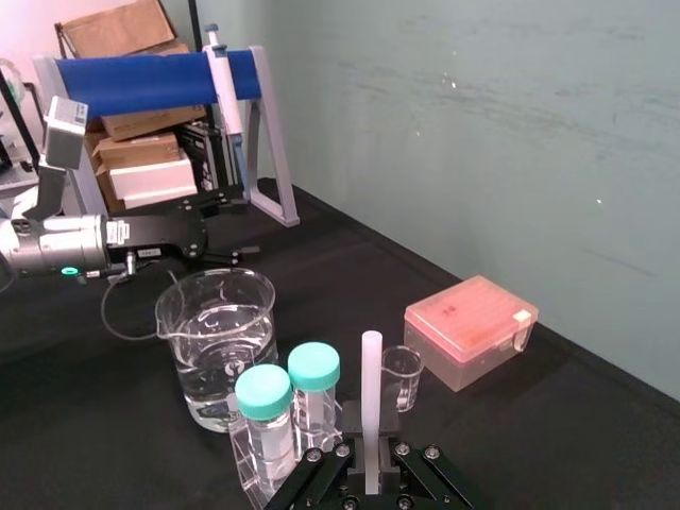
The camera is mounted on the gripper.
Q1. Please report the distance between the lens and the spot at [240, 303].
A1. 38.2 centimetres

Q2. camera to the spot at [545, 193] distance pls
A2. 72.7 centimetres

Q3. The spot at [103, 249] closer than the spot at [505, 61]?
A3. Yes

Q4. The spot at [103, 249] from the spot at [176, 394], distance?
A4. 15.8 centimetres

